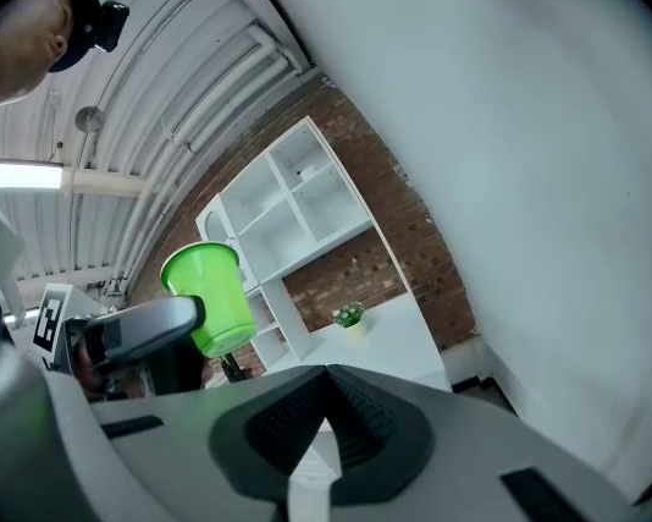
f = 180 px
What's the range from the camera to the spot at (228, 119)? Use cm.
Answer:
~120.6 cm
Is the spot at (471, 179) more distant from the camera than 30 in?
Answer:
nope
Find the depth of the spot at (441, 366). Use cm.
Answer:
~42.3 cm
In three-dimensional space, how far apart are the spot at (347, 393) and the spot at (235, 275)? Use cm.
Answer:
~12.4 cm
